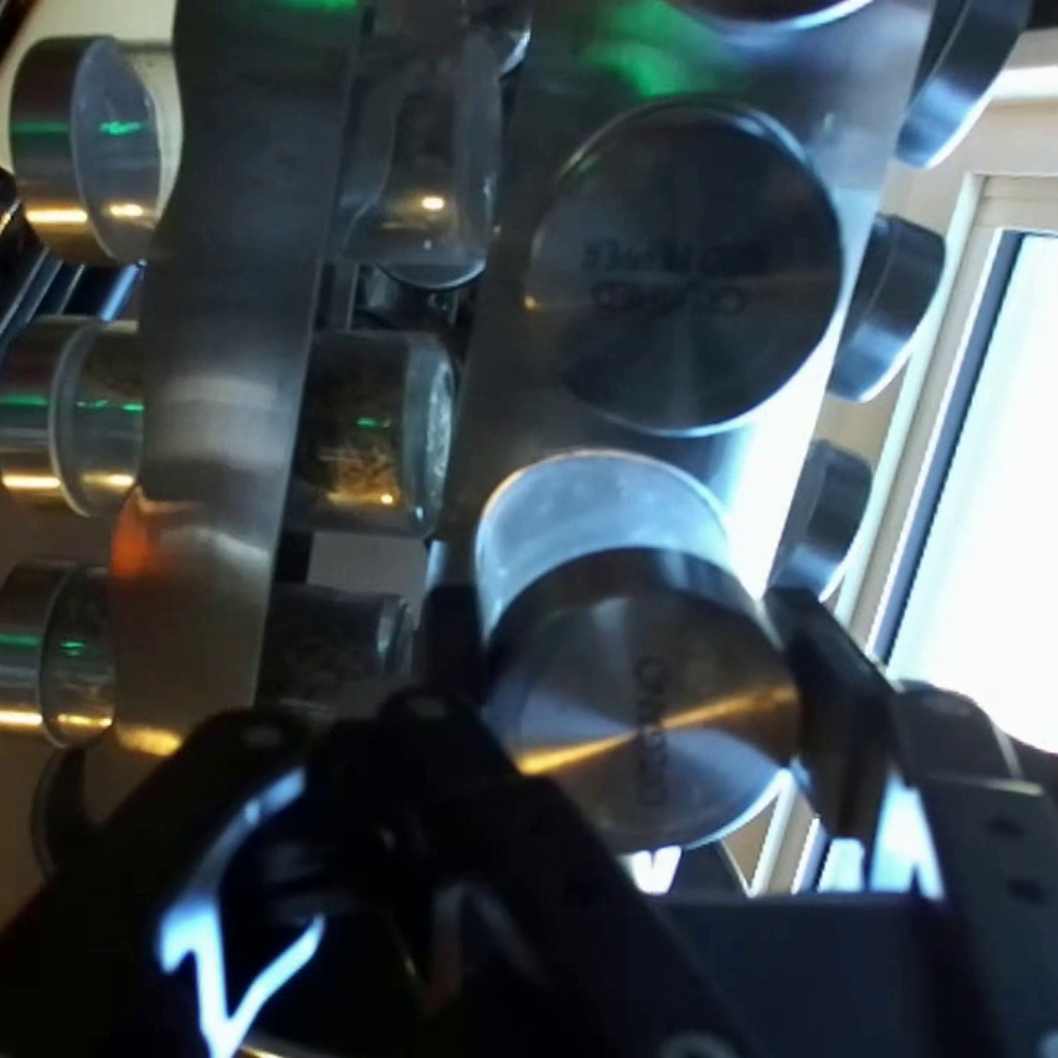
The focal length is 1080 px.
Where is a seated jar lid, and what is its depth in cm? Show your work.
Location: (688, 266)
Edges: (557, 186), (811, 351)
Size in pixels = sqrt((811 - 557)**2 + (351 - 186)**2) = 303 px
True size ~ 4.6 cm
Depth = focal length * true size / size in pixels = 1080 * 4.6 / 303 = 16.4 cm
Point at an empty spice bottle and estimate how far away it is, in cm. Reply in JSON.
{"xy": [644, 707], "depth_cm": 14.2}
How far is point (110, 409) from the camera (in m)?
0.205
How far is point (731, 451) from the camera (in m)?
0.172
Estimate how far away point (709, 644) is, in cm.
14.1
